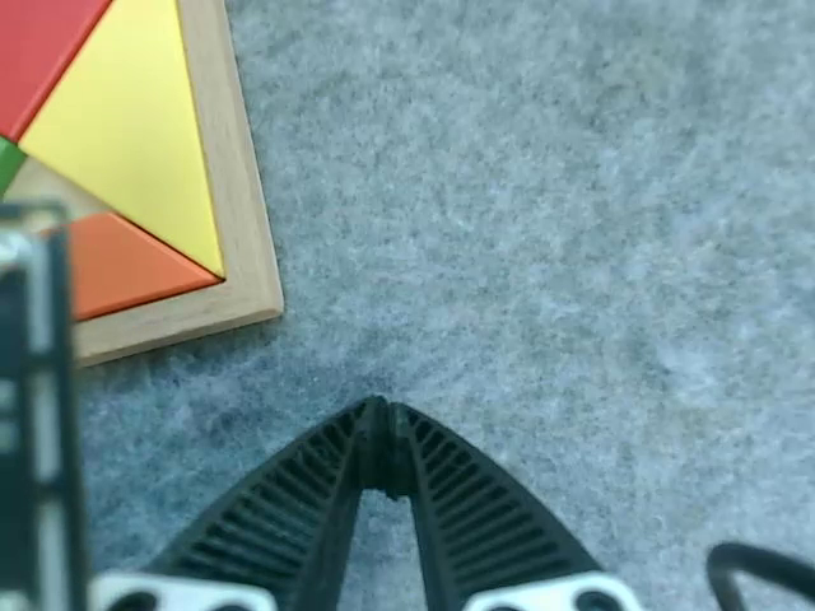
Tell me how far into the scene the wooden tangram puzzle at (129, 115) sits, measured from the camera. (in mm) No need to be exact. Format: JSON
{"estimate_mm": 146}
